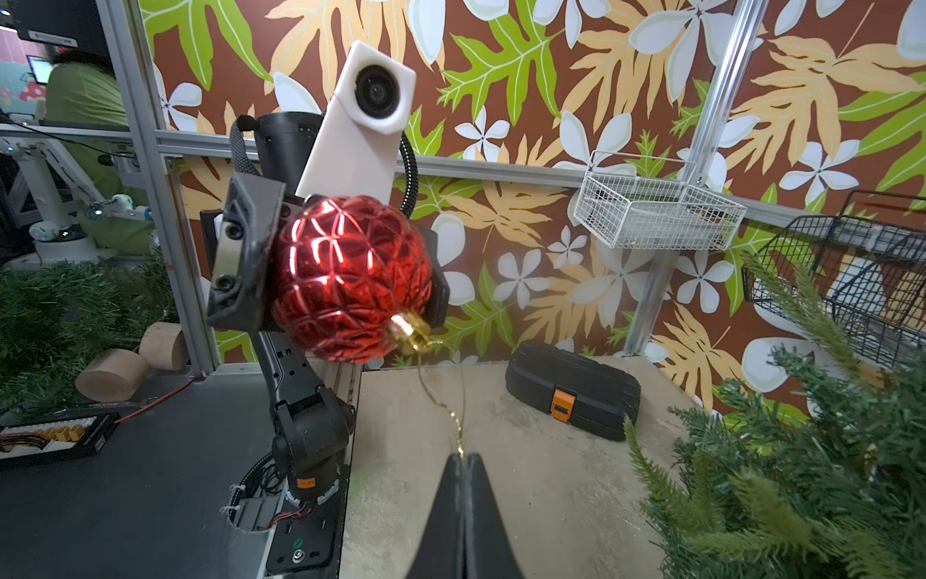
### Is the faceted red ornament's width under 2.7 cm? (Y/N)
N

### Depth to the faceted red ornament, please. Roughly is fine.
10 cm

